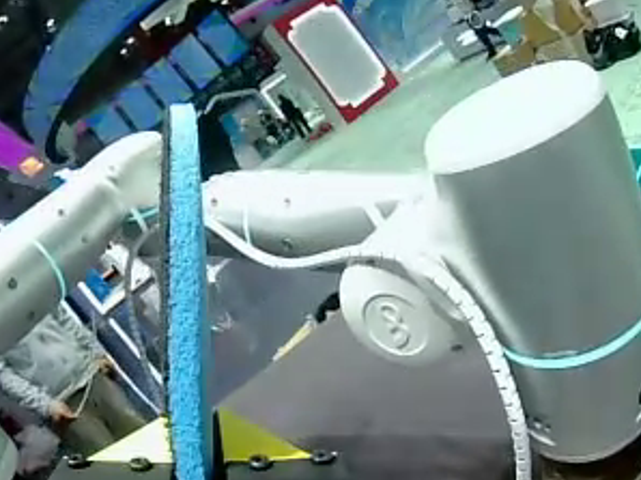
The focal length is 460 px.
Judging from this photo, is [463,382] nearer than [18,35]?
Yes

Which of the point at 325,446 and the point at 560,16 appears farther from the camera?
the point at 560,16

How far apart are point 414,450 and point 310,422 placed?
0.845 ft

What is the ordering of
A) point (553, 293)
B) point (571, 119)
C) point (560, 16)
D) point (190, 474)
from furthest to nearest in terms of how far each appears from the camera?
1. point (560, 16)
2. point (553, 293)
3. point (571, 119)
4. point (190, 474)

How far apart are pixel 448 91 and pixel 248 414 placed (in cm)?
584.7

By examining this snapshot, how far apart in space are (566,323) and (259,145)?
824.0 cm

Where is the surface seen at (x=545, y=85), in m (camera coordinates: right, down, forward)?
(0.097, -0.062, 0.167)

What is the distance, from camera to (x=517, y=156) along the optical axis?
158 millimetres

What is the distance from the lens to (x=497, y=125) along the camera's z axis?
0.550 feet

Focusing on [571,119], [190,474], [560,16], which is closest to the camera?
[190,474]

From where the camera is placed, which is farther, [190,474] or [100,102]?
[100,102]

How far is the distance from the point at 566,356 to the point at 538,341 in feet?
0.054

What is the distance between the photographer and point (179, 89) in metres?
7.597

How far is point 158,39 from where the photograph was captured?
298.35 inches

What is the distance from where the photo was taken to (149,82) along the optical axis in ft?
24.420

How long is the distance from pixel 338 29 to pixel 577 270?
8.499 m

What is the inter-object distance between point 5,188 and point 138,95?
301.3 cm

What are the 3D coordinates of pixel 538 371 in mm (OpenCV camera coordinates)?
(111, 61, 200)

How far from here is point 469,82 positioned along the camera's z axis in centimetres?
555.0

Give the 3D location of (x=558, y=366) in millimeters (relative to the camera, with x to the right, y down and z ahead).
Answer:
(116, 57, 190)

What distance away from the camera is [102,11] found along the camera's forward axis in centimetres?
660.2

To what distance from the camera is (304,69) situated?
7.889 m

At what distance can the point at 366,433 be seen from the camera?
0.690 m
